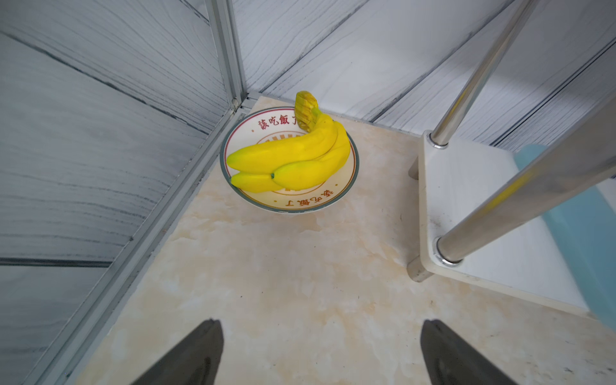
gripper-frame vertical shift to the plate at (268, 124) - up: 4 cm
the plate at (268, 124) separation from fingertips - 32 cm
